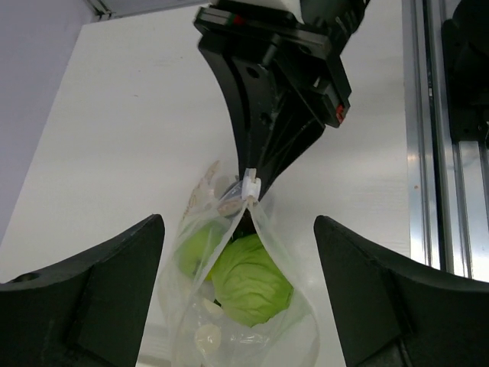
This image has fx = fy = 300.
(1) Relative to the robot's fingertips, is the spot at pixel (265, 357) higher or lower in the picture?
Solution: lower
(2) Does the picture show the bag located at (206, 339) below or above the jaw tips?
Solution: below
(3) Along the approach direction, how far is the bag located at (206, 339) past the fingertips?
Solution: 14 millimetres
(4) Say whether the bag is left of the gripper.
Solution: yes
